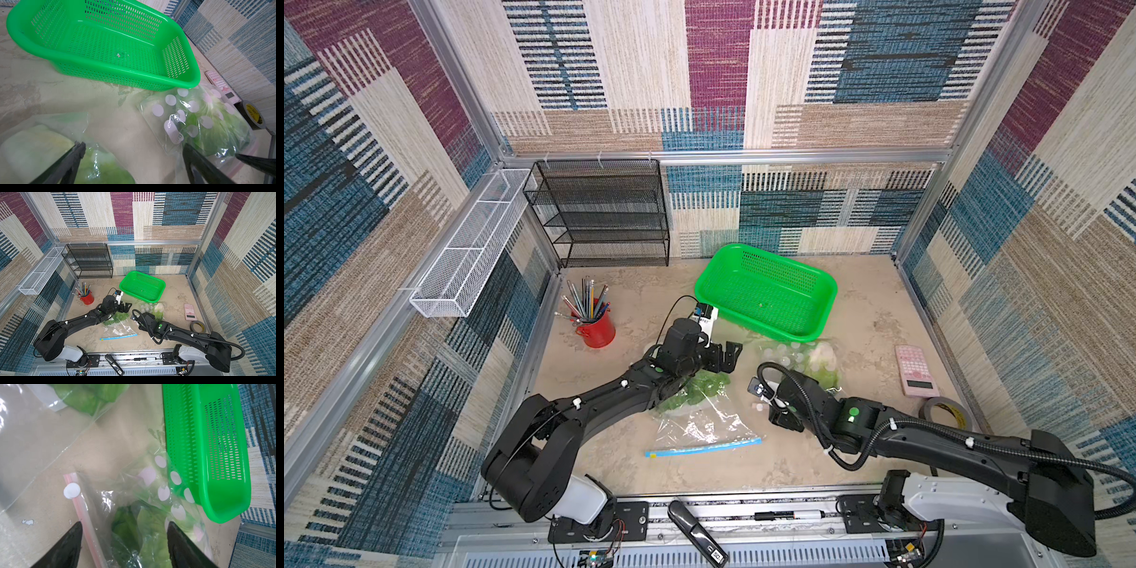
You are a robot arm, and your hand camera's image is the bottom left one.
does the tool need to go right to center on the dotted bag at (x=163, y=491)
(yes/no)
yes

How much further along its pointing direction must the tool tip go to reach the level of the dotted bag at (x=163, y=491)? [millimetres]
88 mm

